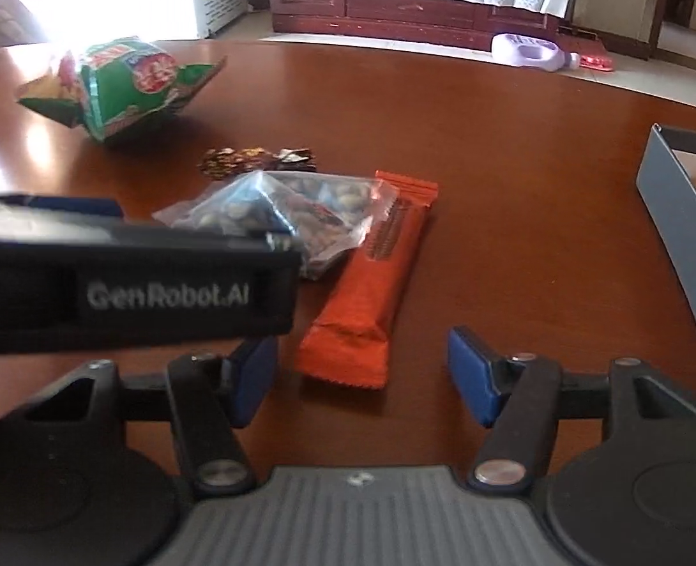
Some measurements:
Q1. Tell me if the green chip bag at (x=125, y=89) is farther away than the grey box at (x=693, y=236).
[a] Yes
[b] No
A1. [a] Yes

Q2. Can you tell how far the orange snack bar at (x=375, y=282) is from the camera?
[a] 187 mm
[b] 108 mm
A2. [a] 187 mm

Q3. Estimate how far the green chip bag at (x=125, y=89) lies from the orange snack bar at (x=375, y=282) in the physical scene.
[a] 349 mm
[b] 108 mm
[c] 60 mm
[d] 194 mm
A3. [d] 194 mm

Q4. In terms of distance from the camera, does the surface at (x=589, y=154) exceed the surface at (x=472, y=17)?
[a] No
[b] Yes
A4. [a] No

Q5. camera to the surface at (x=391, y=464) distance pls
[a] 103 mm
[b] 292 mm
[c] 146 mm
[d] 206 mm
A5. [c] 146 mm

Q6. Estimate the distance from the camera to the surface at (x=581, y=47).
[a] 1051 mm
[b] 1597 mm
[c] 2428 mm
[d] 691 mm
A6. [b] 1597 mm

Q7. Compare the surface at (x=399, y=232) with the surface at (x=361, y=403): which one is closer to the camera?
[a] the surface at (x=361, y=403)
[b] the surface at (x=399, y=232)
A7. [a] the surface at (x=361, y=403)

Q8. What is the distance between the camera and the surface at (x=200, y=133)?
[a] 587 mm
[b] 2306 mm
[c] 1163 mm
[d] 296 mm
A8. [d] 296 mm

